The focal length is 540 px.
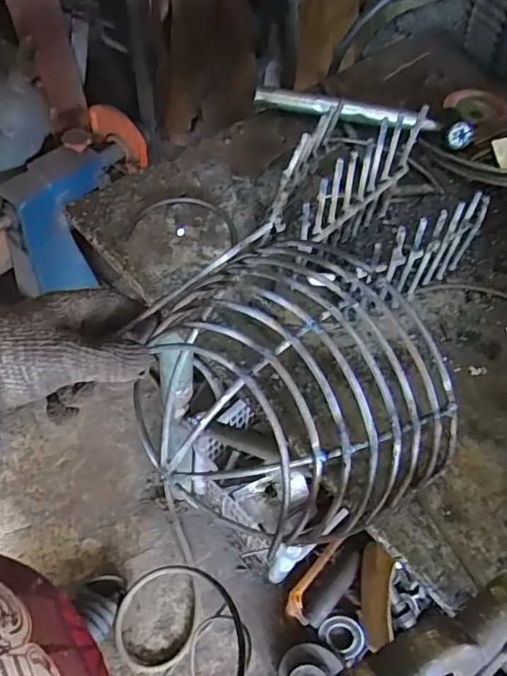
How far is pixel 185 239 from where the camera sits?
51.7cm

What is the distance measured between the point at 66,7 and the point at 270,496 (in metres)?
1.335

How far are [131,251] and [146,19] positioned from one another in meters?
0.772

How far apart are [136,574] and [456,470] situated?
94.4cm

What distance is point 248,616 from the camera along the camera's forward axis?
1.120m

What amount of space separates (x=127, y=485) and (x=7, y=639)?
3.507 ft

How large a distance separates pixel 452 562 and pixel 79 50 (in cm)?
147.0

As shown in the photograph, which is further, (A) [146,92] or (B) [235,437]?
(A) [146,92]

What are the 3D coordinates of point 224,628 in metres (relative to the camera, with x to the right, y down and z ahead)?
(-0.060, 0.613, 1.129)

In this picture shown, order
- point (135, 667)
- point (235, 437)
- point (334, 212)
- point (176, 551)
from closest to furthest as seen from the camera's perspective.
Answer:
1. point (334, 212)
2. point (235, 437)
3. point (135, 667)
4. point (176, 551)

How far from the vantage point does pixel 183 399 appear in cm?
81.5

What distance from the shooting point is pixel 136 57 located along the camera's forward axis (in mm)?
1190

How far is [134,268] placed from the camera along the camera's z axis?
1.600ft

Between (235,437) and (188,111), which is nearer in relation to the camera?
(235,437)

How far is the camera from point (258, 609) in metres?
1.125

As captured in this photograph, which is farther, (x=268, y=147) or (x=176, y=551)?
(x=176, y=551)

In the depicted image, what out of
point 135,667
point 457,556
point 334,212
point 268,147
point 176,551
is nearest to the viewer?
point 457,556

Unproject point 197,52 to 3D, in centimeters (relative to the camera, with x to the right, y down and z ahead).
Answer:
(-11.4, -58.8, 110.2)

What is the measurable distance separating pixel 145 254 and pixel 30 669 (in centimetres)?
34.1

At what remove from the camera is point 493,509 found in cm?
40.7

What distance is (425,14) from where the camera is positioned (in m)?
0.687

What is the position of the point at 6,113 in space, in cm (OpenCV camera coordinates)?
(-54.1, -49.1, 117.1)

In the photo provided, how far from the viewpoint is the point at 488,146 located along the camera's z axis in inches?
23.39
